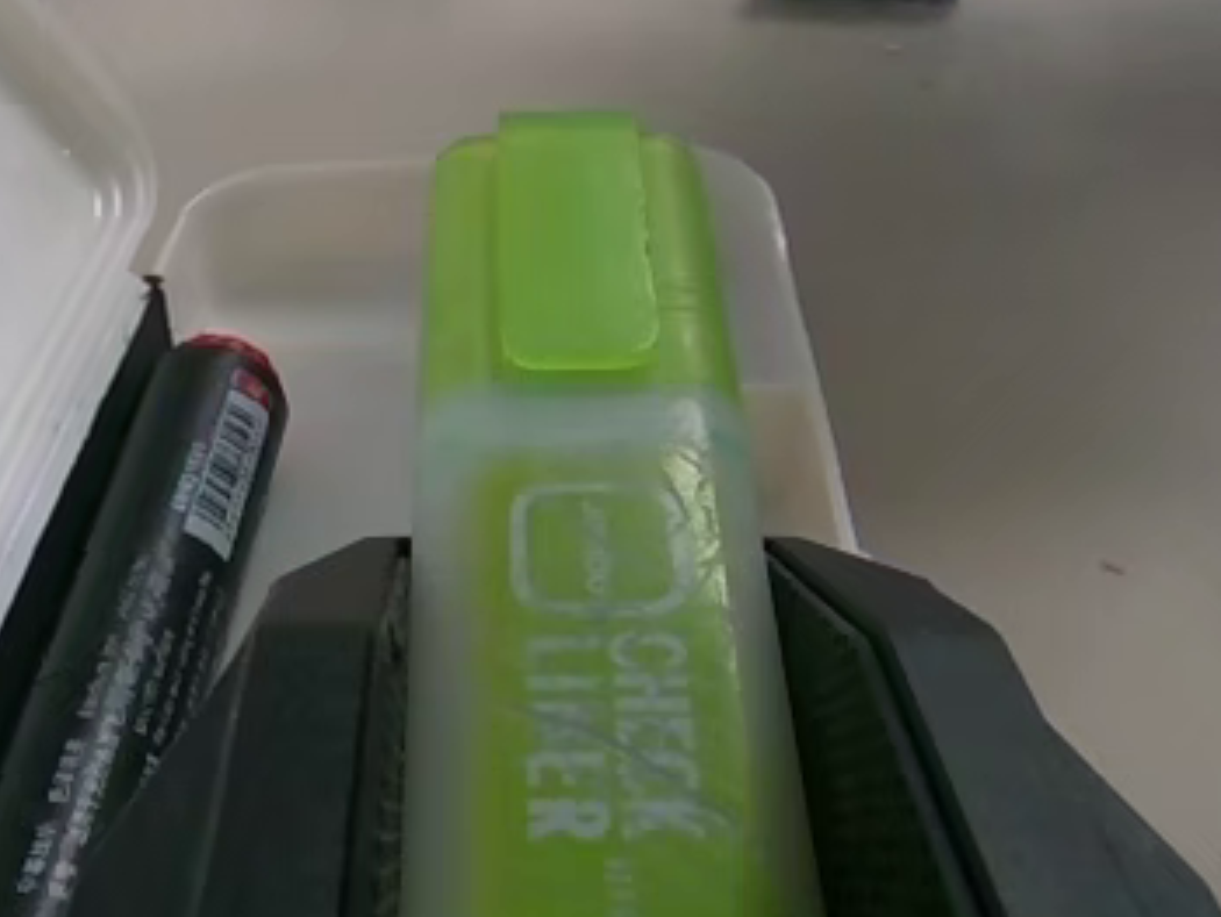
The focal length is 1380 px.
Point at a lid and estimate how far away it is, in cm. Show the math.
Position in the image: (573, 242)
Edges: (431, 256), (713, 249)
Size in the image = sqrt((713 - 431)**2 + (256 - 249)**2) = 282 px
True size ~ 2.3 cm
Depth = focal length * true size / size in the image = 1380 * 2.3 / 282 = 11.3 cm
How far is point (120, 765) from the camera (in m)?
0.138
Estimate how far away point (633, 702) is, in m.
0.081
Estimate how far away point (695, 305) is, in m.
0.107
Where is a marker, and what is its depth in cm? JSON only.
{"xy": [130, 660], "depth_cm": 14.8}
